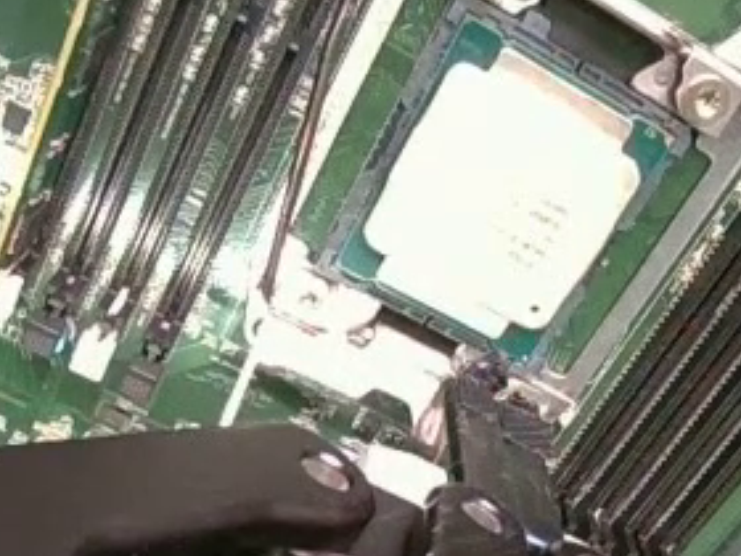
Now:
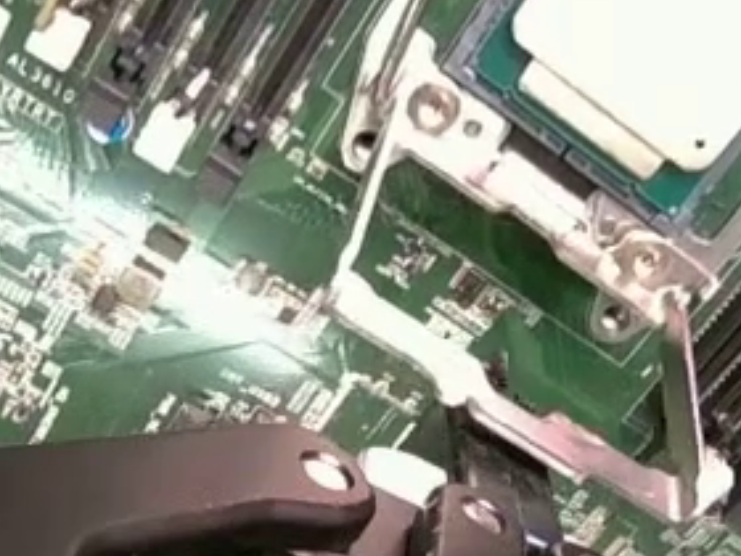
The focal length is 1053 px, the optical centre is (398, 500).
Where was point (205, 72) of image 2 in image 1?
[123, 292]
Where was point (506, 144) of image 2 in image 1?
[376, 320]
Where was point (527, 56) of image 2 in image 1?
[380, 255]
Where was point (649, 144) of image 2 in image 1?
[495, 311]
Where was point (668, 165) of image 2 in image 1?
[513, 326]
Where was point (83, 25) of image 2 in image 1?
[17, 281]
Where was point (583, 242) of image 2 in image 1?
hidden
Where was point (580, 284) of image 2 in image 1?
hidden
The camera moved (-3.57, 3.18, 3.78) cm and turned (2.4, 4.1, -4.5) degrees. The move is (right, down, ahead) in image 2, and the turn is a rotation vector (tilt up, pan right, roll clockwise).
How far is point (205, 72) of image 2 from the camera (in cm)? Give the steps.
Match in image 1: (123, 292)
Lens distortion: small
With the camera's turn undone = (123, 292) rotated by (-2.4, -4.1, 4.5) degrees = (59, 309)
Shift in y = 309 - 72 = 237 px
Pixels from centre = 309 - 500 = -191 px
Depth = (focal length · move down - pixels from centre · move ahead) / shift = (1053 · 3.18 - (-191) · 3.78) / 237 = (3348.54 - (-721.98)) / 237 = 4070.52 / 237 = 17.2 cm
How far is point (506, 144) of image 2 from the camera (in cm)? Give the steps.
Match in image 1: (376, 320)
Lens distortion: small
With the camera's turn undone = (376, 320) rotated by (-2.4, -4.1, 4.5) degrees = (313, 360)
Shift in y = 360 - 144 = 216 px
Pixels from centre = 360 - 500 = -140 px
Depth = (focal length · move down - pixels from centre · move ahead) / shift = (1053 · 3.18 - (-140) · 3.78) / 216 = (3348.54 - (-529.2)) / 216 = 3877.74 / 216 = 18.0 cm
